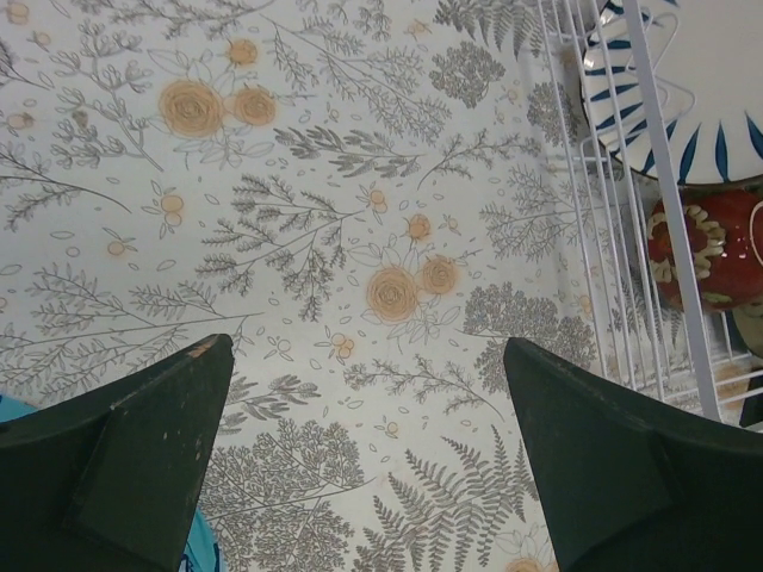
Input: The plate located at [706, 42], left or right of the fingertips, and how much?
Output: I'd say 25.9 centimetres right.
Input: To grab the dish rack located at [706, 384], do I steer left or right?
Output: Right, no doubt.
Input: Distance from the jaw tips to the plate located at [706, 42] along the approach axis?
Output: 29.7 centimetres or so.
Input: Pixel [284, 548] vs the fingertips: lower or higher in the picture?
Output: Pixel [284, 548] is lower in the picture.
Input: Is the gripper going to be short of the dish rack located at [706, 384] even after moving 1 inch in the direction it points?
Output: yep
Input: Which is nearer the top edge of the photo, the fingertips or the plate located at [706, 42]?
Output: The plate located at [706, 42] is closer to the top edge than the fingertips.
